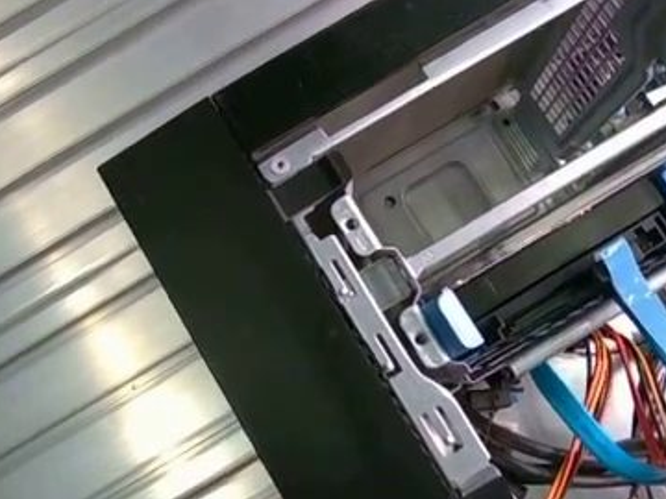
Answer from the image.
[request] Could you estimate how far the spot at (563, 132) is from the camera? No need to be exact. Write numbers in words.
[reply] thirty-four centimetres
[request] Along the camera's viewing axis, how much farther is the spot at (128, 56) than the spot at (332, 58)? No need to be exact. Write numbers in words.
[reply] nineteen centimetres
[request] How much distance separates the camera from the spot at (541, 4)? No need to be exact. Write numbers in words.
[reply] twenty centimetres
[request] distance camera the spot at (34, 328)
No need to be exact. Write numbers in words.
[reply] thirty-six centimetres
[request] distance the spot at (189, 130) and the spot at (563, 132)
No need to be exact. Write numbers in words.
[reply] twenty centimetres
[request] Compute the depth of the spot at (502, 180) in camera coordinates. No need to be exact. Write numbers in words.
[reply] thirty-six centimetres
